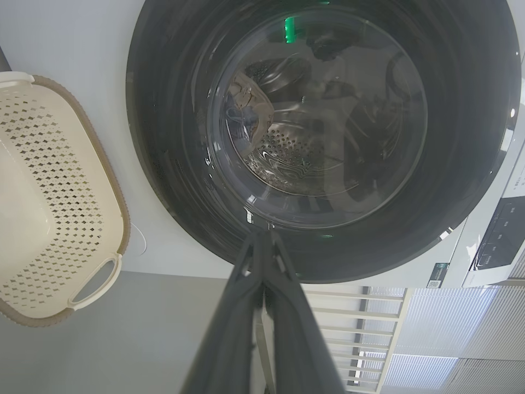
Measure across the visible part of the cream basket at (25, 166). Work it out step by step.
Real size ≈ 29.2 cm
Edges: (25, 73), (25, 324)
Size in pixels = 324 - 73 = 251 px
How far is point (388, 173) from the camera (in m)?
0.373
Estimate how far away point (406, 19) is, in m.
0.270
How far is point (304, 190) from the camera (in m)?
0.436
